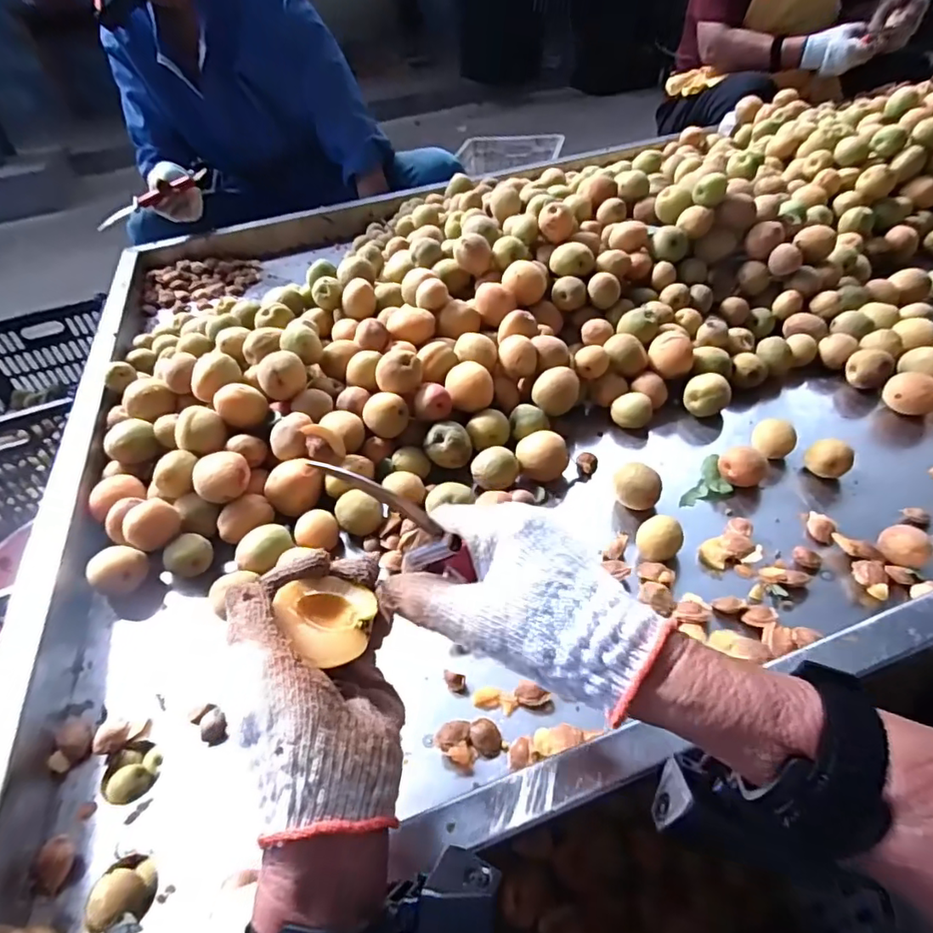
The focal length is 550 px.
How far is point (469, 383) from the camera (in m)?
0.525
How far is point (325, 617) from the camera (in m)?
0.272
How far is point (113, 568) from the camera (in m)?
0.442
